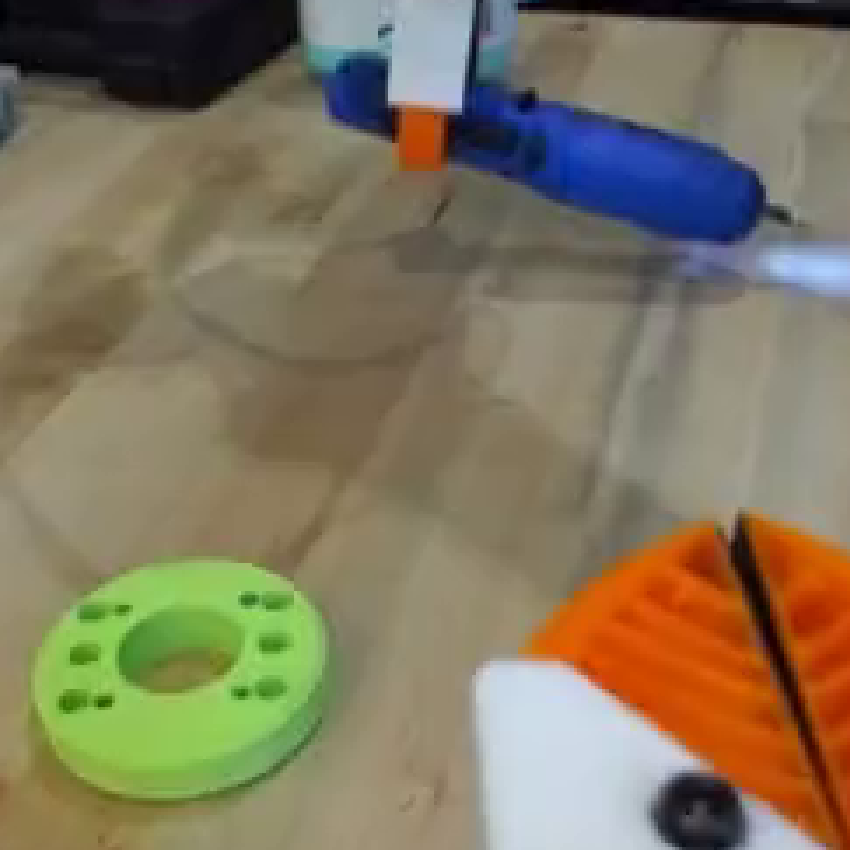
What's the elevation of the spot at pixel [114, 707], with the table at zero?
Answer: 0.019 metres.
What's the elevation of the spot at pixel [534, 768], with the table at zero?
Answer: 0.215 metres.
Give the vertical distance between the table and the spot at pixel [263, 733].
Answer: 0.017 metres.
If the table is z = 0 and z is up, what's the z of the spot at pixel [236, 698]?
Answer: 0.016 metres.
